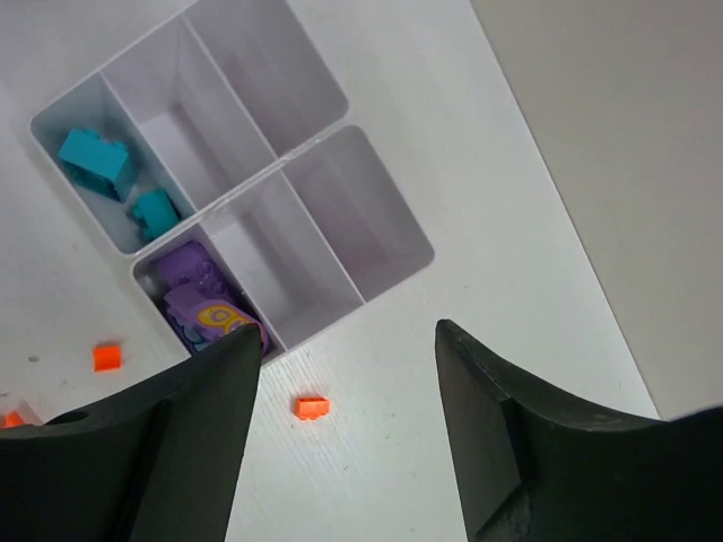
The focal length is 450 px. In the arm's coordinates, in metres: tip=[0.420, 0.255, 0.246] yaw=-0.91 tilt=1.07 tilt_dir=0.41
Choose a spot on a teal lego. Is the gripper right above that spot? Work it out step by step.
Teal lego: pixel (96, 164)
Where the gripper would land: (243, 336)
Offset right in the picture ~ -0.098 m
Offset up in the picture ~ 0.099 m
Picture right, in the arm's axes = (cos(yaw), sin(yaw)) = (cos(-0.91), sin(-0.91)) = (0.614, -0.790)
Picture up, in the arm's axes = (-sin(yaw), cos(yaw)) = (0.790, 0.614)
Move = offset right * picture right + offset up * picture up = -0.098 * (0.614, -0.790) + 0.099 * (0.790, 0.614) = (0.018, 0.138) m
Target = tip + move = (0.420, 0.255) + (0.018, 0.138) = (0.438, 0.393) m
Distance to move = sqrt(0.018**2 + 0.138**2) = 0.139 m
Lined up (within 0.02 m)? 0.139 >= 0.02, so no
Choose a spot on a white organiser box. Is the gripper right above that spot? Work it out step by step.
White organiser box: pixel (227, 107)
Where the gripper would land: (243, 336)
Offset right in the picture ~ -0.029 m
Offset up in the picture ~ 0.133 m
Picture right, in the arm's axes = (cos(yaw), sin(yaw)) = (cos(-0.91), sin(-0.91)) = (0.614, -0.790)
Picture up, in the arm's axes = (-sin(yaw), cos(yaw)) = (0.790, 0.614)
Move = offset right * picture right + offset up * picture up = -0.029 * (0.614, -0.790) + 0.133 * (0.790, 0.614) = (0.087, 0.105) m
Target = tip + move = (0.420, 0.255) + (0.087, 0.105) = (0.507, 0.360) m
Distance to move = sqrt(0.087**2 + 0.105**2) = 0.136 m
Lined up (within 0.02 m)? 0.136 >= 0.02, so no
